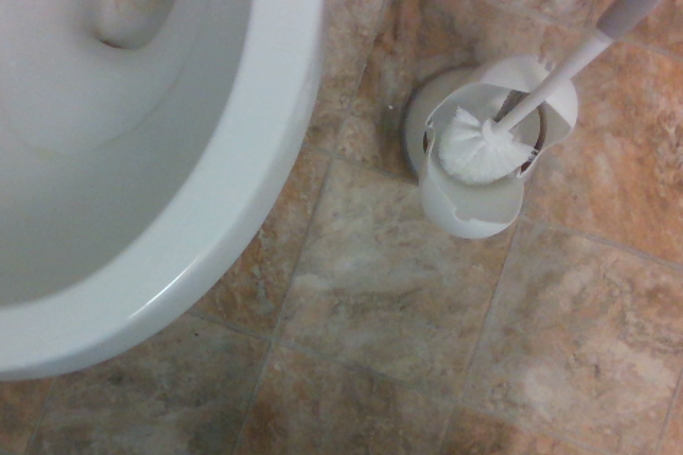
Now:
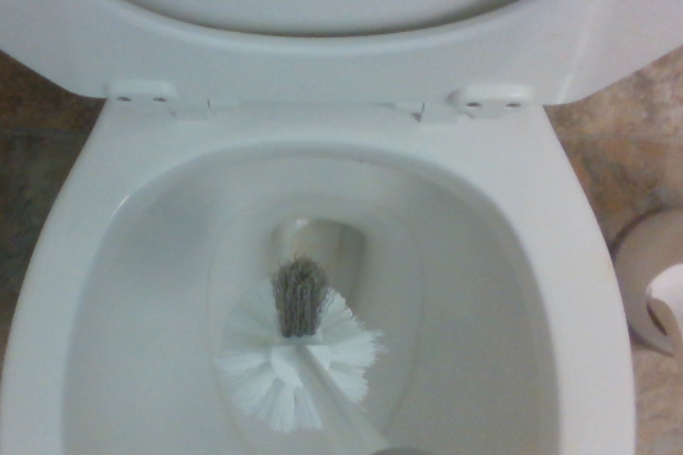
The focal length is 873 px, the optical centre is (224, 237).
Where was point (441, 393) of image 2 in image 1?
[181, 106]
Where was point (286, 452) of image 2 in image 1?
[37, 132]
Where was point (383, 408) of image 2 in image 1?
[135, 116]
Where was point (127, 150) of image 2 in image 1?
out of view
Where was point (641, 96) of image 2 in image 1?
out of view
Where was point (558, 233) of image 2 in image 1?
out of view
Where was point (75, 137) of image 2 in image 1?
out of view
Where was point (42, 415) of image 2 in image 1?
out of view
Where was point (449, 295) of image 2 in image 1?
[216, 19]
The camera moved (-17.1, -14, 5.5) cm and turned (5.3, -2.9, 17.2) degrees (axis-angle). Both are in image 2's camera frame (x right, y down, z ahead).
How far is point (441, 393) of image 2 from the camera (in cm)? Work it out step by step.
Same point in image 1: (181, 106)
Lens distortion: small
With the camera's turn undone = (181, 106) rotated by (-5.3, 2.9, -17.2) degrees = (200, 198)
Parallax in x = 200 - 441 = -241 px
Pixels from centre = 200 - 224 = -24 px
Depth = (focal length * move right - pixels from centre * move ahead) / parallax = (873 * (-17.1) - (-24) * 5.5) / (-241) = (-14928.3 - (-132)) / (-241) = -14796.3 / (-241) = 61.4 cm
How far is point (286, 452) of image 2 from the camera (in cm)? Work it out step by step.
Same point in image 1: (37, 132)
Lens distortion: small
With the camera's turn undone = (37, 132) rotated by (-5.3, 2.9, -17.2) degrees = (72, 265)
Parallax in x = 72 - 286 = -214 px
Pixels from centre = 72 - 224 = -152 px
Depth = (focal length * move right - pixels from centre * move ahead) / parallax = (873 * (-17.1) - (-152) * 5.5) / (-214) = (-14928.3 - (-836)) / (-214) = -14092.3 / (-214) = 65.9 cm
